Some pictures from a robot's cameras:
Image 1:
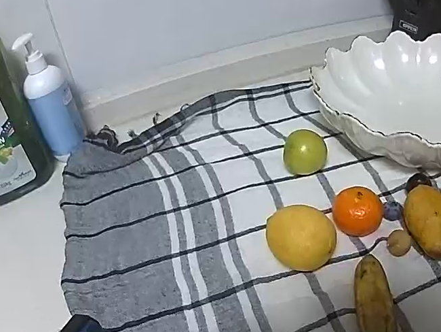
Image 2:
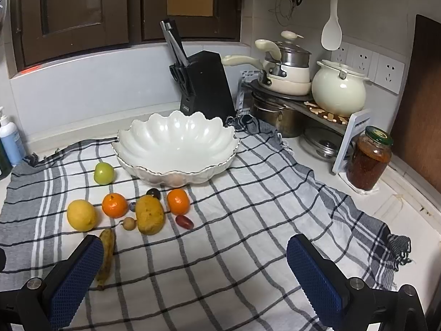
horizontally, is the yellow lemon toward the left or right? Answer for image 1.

right

